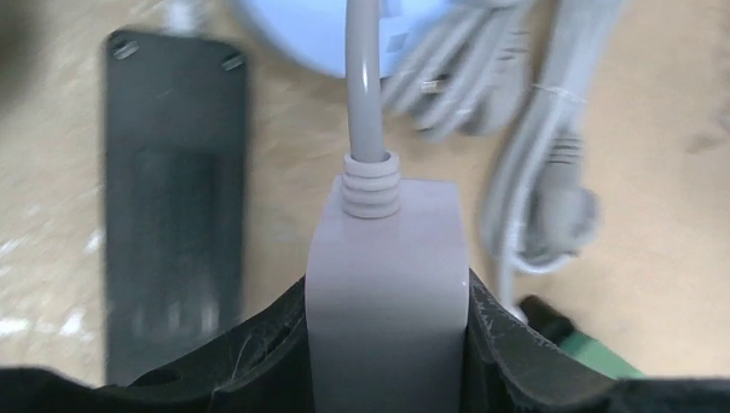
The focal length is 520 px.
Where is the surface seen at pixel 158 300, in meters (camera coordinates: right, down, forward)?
(-0.077, 0.035, 0.205)

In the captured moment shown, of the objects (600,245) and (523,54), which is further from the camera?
(600,245)

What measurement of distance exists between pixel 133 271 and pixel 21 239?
52 mm

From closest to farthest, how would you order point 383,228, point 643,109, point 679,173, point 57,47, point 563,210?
point 383,228
point 57,47
point 563,210
point 643,109
point 679,173

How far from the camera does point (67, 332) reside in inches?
9.02

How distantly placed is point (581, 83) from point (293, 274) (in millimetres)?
172

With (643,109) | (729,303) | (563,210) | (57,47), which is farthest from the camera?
(729,303)

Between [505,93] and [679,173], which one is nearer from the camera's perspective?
[505,93]

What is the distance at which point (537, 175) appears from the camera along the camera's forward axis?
24.9 centimetres

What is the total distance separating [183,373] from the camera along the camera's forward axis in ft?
0.255

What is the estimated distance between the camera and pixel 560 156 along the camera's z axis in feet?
0.797

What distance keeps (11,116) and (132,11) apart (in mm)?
59

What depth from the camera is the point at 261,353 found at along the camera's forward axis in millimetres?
87

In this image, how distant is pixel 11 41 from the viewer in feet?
0.659

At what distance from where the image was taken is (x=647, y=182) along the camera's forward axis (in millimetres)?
310

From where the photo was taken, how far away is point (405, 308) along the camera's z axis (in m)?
0.102

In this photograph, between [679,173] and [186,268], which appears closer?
[186,268]

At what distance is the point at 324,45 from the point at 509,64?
89mm

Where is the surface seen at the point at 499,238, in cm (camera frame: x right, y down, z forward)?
(7.1, 1.7, 26.7)

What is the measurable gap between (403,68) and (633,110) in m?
0.165

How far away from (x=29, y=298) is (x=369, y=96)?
18.7 centimetres

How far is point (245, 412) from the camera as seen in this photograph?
7.2cm

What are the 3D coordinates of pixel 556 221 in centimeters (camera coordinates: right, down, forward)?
(9.1, 0.7, 23.8)
